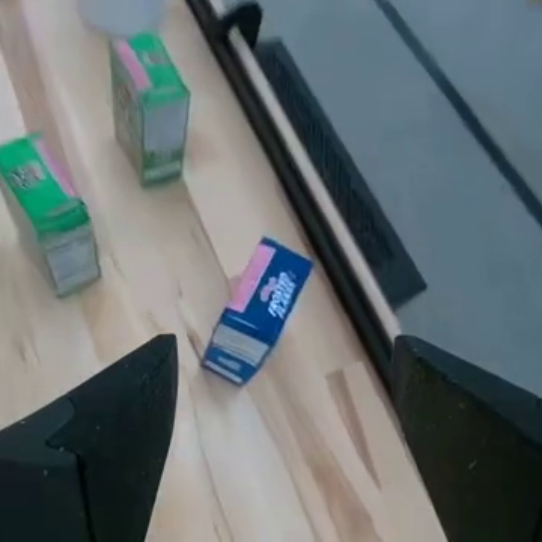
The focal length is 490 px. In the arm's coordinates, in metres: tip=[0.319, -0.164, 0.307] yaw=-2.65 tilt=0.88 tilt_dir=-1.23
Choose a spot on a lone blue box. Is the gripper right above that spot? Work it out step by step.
Lone blue box: pixel (259, 307)
Going straight down, the gripper lands at: (183, 490)
Error right in the image ≈ 0.033 m
Error up in the image ≈ 0.100 m
Image right, in the arm's axes = (cos(yaw), sin(yaw)) = (cos(-2.65), sin(-2.65)) = (-0.882, -0.472)
Image up, in the arm's axes = (-sin(yaw), cos(yaw)) = (0.472, -0.882)
Move = error right × image right + error up × image up = 0.033 × (-0.882, -0.472) + 0.100 × (0.472, -0.882) = (0.018, -0.104) m
Target = tip + move = (0.319, -0.164) + (0.018, -0.104) = (0.337, -0.268) m
Distance to move = √(0.018² + (-0.104)²) = 0.106 m
Lined up (within 0.02 m)? 0.106 ≥ 0.02, so no
